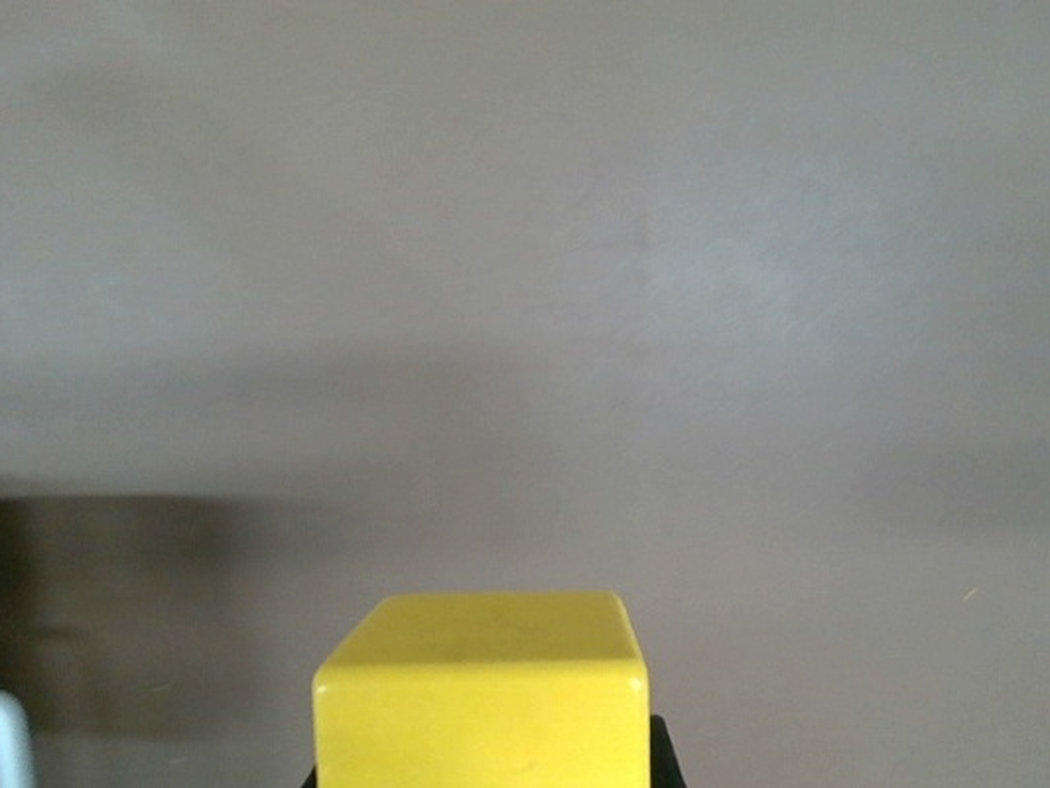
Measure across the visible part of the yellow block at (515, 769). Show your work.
Physical size: about 5.2 cm
Opposite edges: (317, 773), (648, 767)
Size in the image = sqrt((648 - 317)^2 + (773 - 767)^2) = 331 px
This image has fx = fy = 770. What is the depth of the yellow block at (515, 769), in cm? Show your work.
Distance from the camera = focal length * physical size / size in the image = 770 * 5.2 / 331 = 12.1 cm
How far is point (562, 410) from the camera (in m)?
0.486
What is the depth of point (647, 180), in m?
0.459
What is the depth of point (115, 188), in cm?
45.3
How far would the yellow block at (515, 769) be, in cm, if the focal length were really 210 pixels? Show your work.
Distance from the camera = focal length * physical size / size in the image = 210 * 5.2 / 331 = 3.3 cm
